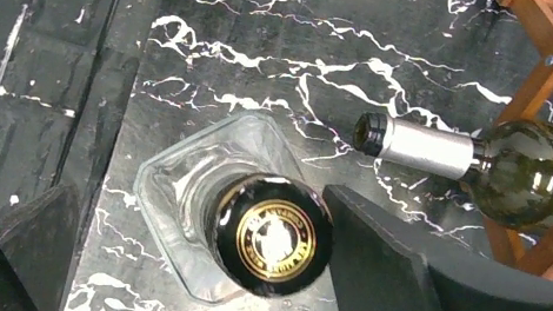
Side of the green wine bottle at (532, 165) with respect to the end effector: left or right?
right
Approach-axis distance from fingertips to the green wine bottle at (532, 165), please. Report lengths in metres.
0.098 metres
